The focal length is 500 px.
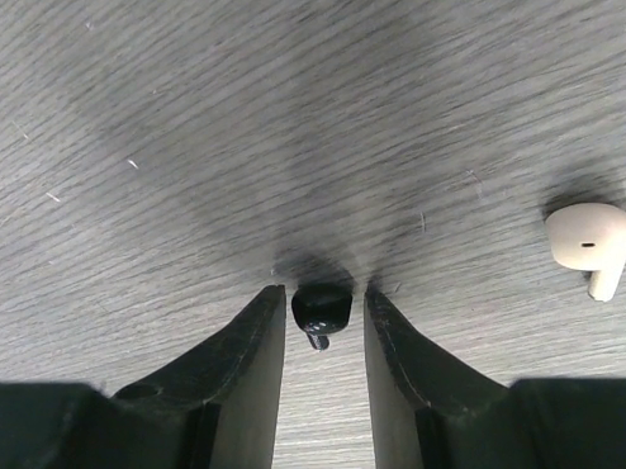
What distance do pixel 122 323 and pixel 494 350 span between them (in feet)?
0.44

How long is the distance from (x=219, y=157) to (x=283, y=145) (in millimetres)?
18

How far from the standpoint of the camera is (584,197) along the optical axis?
0.11m

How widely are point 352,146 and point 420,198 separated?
21mm

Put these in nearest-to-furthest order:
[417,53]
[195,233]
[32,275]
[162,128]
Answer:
[417,53]
[162,128]
[195,233]
[32,275]

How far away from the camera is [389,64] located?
10.0 centimetres

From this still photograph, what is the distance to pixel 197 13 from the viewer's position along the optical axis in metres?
0.10

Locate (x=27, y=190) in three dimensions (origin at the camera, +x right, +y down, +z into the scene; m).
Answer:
(-0.086, -0.013, 0.151)

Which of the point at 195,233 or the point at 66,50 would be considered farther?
the point at 195,233

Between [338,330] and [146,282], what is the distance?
6.8cm

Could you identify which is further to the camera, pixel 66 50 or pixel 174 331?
pixel 174 331

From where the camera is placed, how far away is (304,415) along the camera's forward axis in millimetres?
205

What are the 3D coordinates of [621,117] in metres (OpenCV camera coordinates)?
(0.061, -0.023, 0.096)

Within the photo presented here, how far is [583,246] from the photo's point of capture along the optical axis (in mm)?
105

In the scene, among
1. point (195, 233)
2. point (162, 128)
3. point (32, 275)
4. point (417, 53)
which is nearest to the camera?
point (417, 53)

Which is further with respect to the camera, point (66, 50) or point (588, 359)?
point (588, 359)

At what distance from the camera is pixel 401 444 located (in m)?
0.07

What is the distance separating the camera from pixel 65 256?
6.65 inches

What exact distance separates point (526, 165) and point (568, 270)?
3.5 cm

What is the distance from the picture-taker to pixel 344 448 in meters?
0.22

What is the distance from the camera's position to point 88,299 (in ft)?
0.60

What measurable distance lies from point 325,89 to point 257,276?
0.220 feet

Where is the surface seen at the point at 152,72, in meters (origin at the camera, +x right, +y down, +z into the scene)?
(-0.037, -0.037, 0.114)
